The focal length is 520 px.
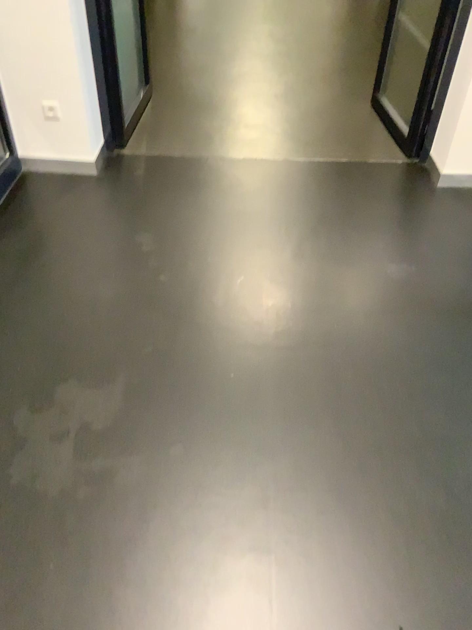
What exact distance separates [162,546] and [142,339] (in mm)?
800

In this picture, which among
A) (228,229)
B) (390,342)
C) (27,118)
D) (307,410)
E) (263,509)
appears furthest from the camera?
(27,118)

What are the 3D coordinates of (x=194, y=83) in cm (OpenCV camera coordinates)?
(-33, -179, 407)

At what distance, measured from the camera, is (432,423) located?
173 cm

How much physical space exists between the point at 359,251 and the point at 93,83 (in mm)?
1625

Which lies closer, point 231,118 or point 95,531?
point 95,531

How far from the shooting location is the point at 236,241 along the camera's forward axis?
248cm

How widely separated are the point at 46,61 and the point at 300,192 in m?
1.43

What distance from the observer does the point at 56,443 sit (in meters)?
1.62

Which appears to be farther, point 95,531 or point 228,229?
point 228,229

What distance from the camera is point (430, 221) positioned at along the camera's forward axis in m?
2.67

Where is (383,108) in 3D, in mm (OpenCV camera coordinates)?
(1062, -1484, 3789)

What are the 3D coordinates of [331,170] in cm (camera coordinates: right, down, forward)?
(56, -85, 309)

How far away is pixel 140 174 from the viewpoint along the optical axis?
9.80ft

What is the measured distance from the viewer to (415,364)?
192 cm

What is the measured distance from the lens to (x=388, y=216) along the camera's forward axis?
2.69 metres

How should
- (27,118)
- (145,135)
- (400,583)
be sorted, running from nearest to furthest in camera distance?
(400,583), (27,118), (145,135)

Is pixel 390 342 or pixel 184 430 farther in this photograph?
pixel 390 342

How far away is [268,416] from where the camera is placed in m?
1.73

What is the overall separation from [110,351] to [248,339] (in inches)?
20.3

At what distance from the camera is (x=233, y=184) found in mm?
2928

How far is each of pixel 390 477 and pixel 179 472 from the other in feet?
2.09

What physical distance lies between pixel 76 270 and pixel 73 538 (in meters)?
1.20
